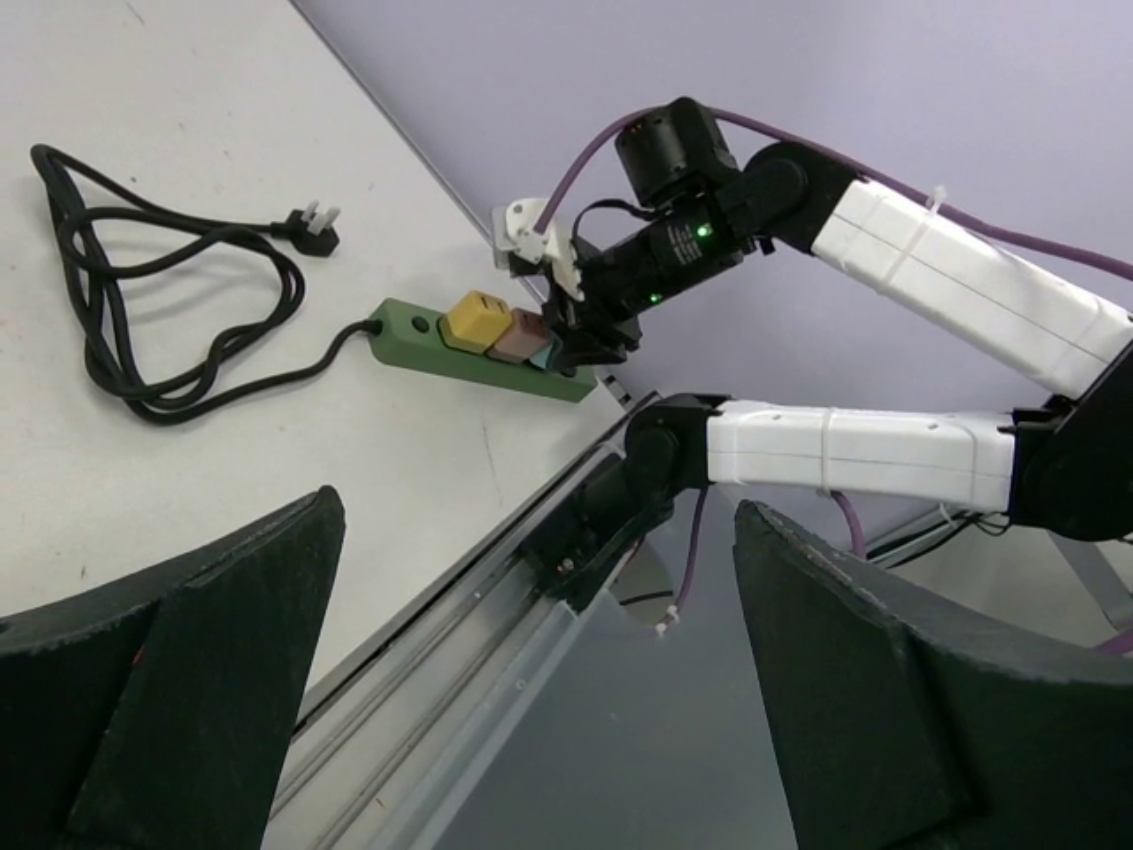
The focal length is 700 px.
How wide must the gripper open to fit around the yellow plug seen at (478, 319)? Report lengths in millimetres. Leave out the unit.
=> 54
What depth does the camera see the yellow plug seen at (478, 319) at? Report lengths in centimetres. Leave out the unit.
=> 54.3
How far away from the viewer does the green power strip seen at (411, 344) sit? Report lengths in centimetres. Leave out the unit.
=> 53.5
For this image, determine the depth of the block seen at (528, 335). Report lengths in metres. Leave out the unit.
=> 0.584
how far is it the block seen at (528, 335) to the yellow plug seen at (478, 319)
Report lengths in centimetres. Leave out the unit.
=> 5.5
